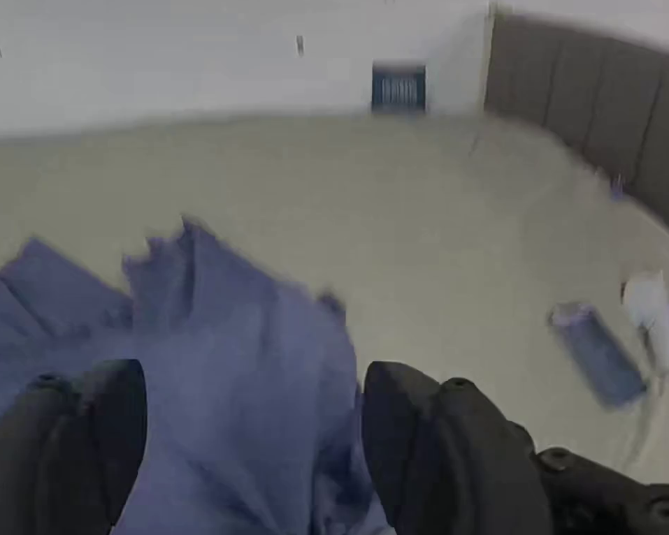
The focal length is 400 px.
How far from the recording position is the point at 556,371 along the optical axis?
38.4cm

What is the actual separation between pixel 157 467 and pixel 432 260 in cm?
39.3

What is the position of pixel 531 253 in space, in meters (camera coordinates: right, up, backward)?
(0.280, 0.009, -0.529)

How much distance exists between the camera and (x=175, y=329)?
14.20 inches

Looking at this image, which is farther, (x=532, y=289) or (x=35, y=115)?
(x=35, y=115)

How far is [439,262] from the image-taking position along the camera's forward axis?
51.3cm

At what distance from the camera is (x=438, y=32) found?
105.6 cm

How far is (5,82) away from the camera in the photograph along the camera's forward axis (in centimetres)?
84.2

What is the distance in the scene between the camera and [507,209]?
0.613 metres

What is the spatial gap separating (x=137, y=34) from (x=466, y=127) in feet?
3.104

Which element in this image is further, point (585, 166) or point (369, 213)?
point (585, 166)

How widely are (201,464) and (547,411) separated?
313mm

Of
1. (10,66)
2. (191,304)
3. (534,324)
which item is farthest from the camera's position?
(10,66)

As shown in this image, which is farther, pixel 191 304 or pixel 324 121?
pixel 324 121

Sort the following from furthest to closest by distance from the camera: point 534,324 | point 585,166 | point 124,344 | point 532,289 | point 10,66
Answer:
point 10,66
point 585,166
point 532,289
point 534,324
point 124,344

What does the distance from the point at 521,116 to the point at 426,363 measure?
33.05 inches

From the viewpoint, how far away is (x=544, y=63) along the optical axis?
815mm

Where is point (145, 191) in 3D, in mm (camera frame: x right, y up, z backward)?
(-324, 125, -622)

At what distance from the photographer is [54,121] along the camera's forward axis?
96.3cm

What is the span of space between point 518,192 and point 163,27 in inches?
38.89

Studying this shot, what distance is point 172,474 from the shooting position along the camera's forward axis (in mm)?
264

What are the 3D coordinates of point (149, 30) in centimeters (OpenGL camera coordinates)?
(-50.2, 65.5, -88.2)

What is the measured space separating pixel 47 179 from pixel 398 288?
2.272ft
